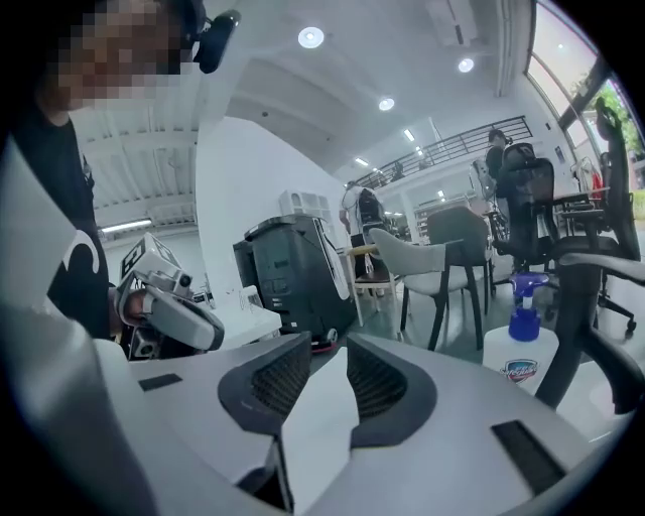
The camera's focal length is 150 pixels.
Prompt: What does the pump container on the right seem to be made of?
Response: Plastic

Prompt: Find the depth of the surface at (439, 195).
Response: approximately 15.1 ft

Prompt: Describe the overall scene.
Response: This is a bright, open indoor space with white walls, ceiling lights and tall windows on the right. Several chairs and a large dark wheeled machine stand on the floor, with a few people around the room. The gripper's dark, ridged jaws are in the foreground.

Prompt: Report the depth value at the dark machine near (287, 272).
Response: approximately 3.4 ft

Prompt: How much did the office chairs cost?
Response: A photo can't show what the chairs cost, so I can't tell.

